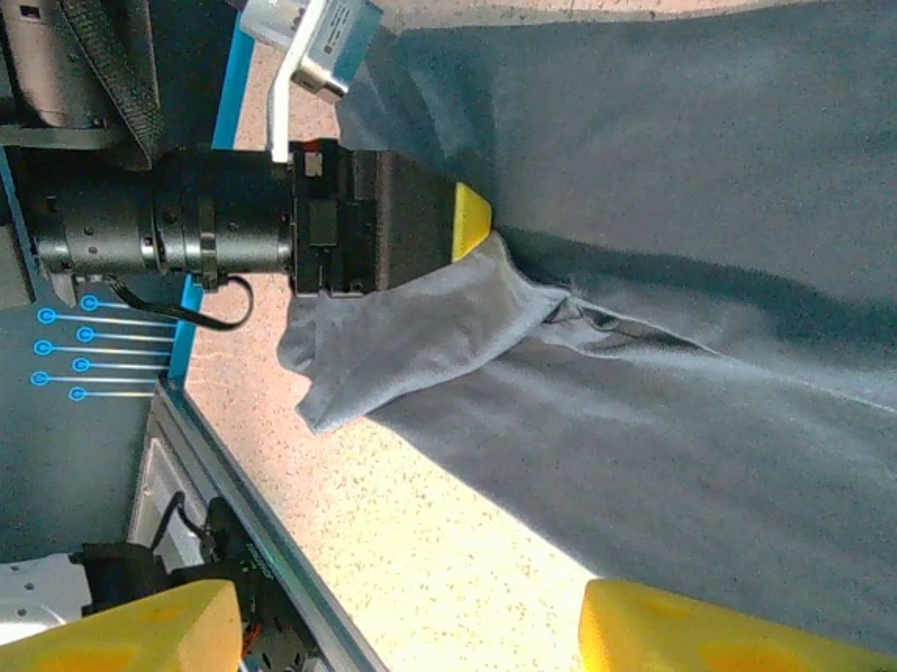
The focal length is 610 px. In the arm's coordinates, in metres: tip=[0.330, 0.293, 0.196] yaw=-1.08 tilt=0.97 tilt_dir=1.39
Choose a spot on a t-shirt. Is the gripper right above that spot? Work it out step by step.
T-shirt: pixel (710, 313)
Going straight down, the gripper lands at: (804, 504)
Gap right in the image ≈ -0.029 m
Gap up in the image ≈ 0.071 m
Image right, in the arm's axes = (cos(yaw), sin(yaw)) = (cos(-1.08), sin(-1.08)) = (0.471, -0.882)
Image up, in the arm's axes = (-sin(yaw), cos(yaw)) = (0.882, 0.471)
Move = gap right × image right + gap up × image up = -0.029 × (0.471, -0.882) + 0.071 × (0.882, 0.471) = (0.049, 0.059) m
Goal = tip + move = (0.330, 0.293) + (0.049, 0.059) = (0.379, 0.352) m
Distance to move = √(0.049² + 0.059²) = 0.077 m
Lined up (within 0.02 m)? 0.077 ≥ 0.02, so no
